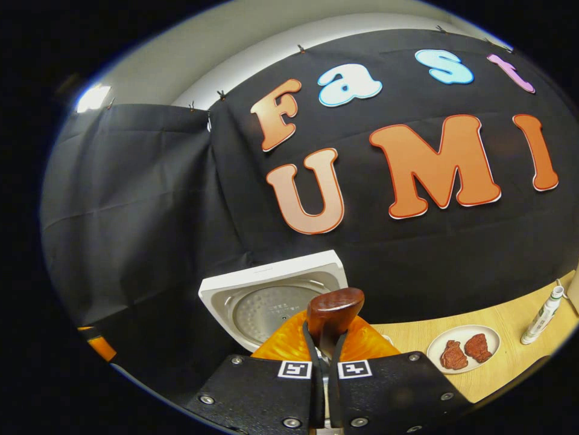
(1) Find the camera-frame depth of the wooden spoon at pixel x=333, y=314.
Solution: 8.8 cm
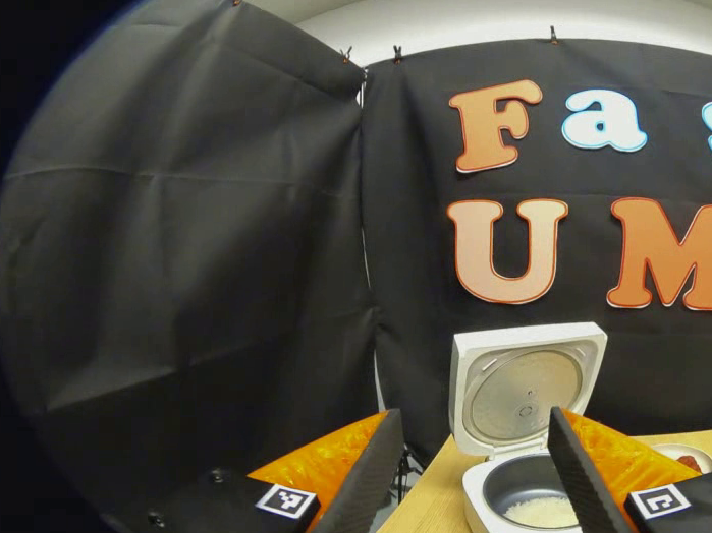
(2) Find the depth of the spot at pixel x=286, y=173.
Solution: 80.7 cm
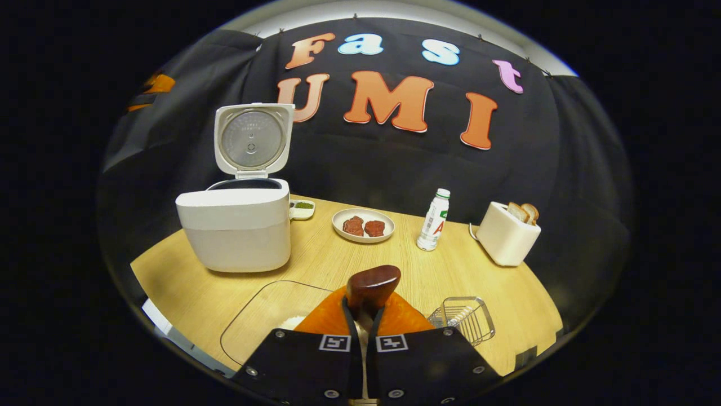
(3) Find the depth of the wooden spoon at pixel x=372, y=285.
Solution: 9.3 cm
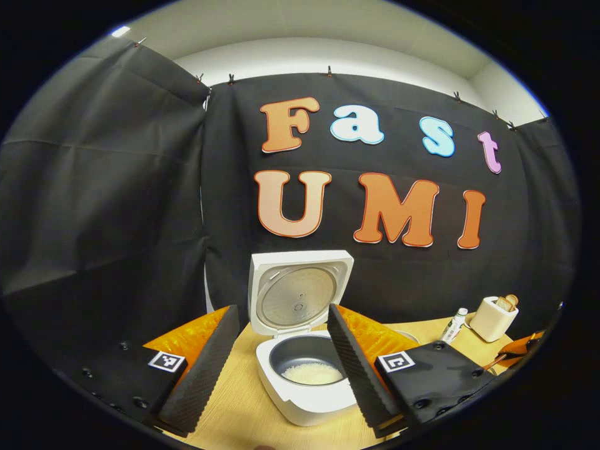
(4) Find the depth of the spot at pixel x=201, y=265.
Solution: 88.6 cm
